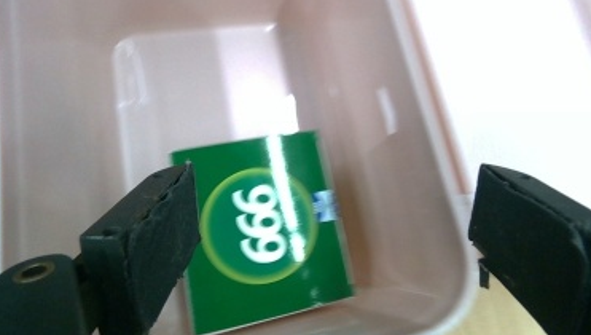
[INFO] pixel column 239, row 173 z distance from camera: 21.1cm
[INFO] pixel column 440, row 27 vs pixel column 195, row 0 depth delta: 5.3cm
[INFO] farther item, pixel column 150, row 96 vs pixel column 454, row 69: pixel column 454, row 69
